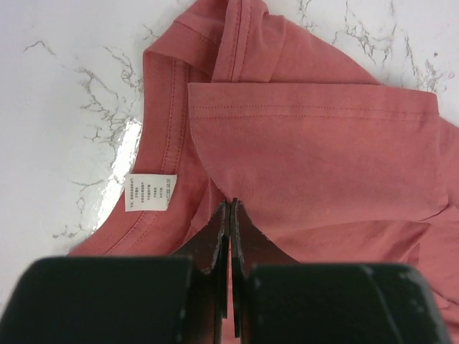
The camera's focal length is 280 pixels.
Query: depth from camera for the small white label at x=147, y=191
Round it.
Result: Approx. 0.20 m
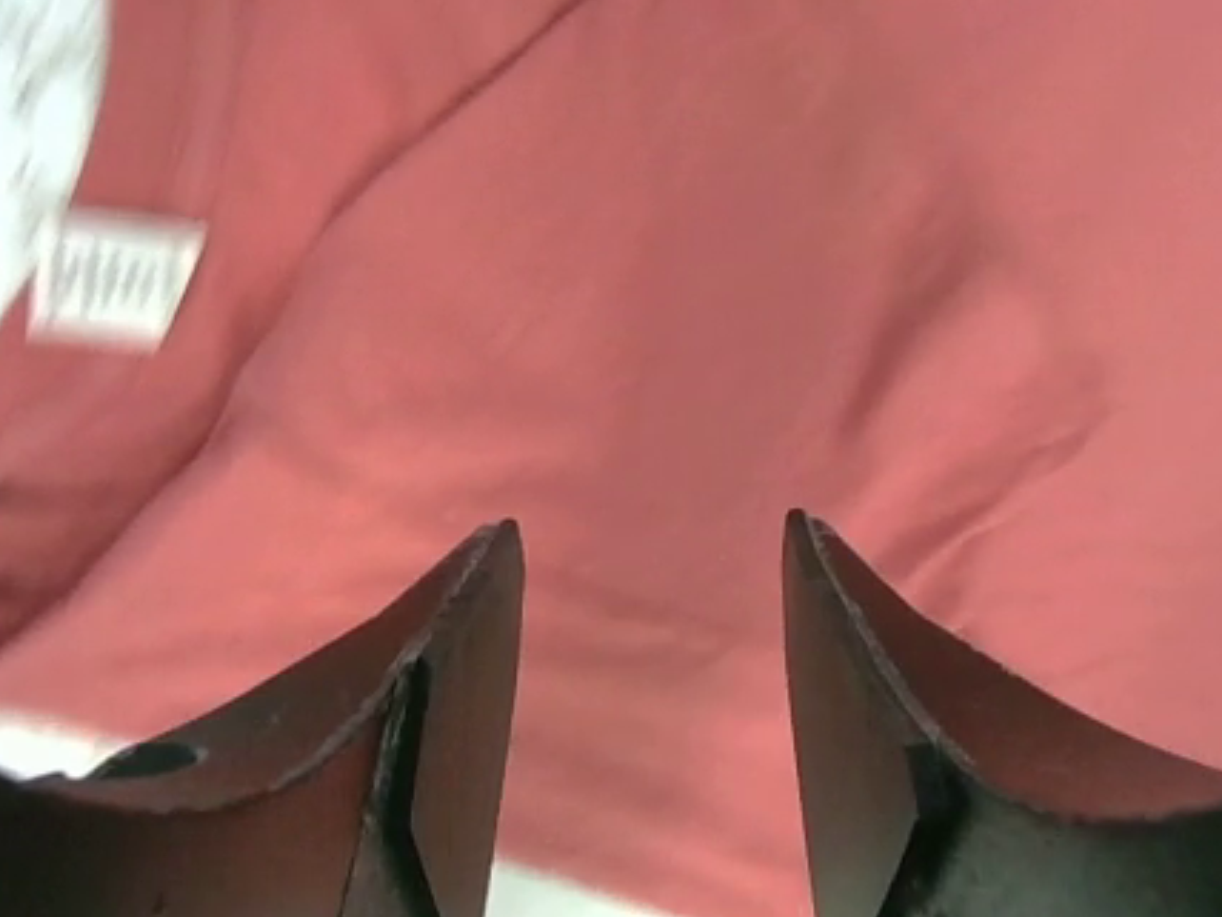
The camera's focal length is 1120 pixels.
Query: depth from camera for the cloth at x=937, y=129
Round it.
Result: Approx. 0.30 m
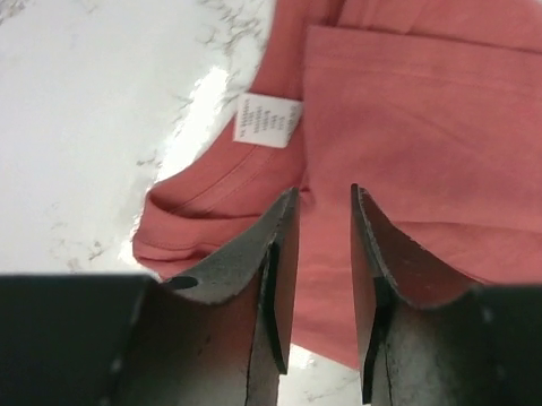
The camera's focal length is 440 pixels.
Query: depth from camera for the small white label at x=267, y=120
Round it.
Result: Approx. 0.23 m
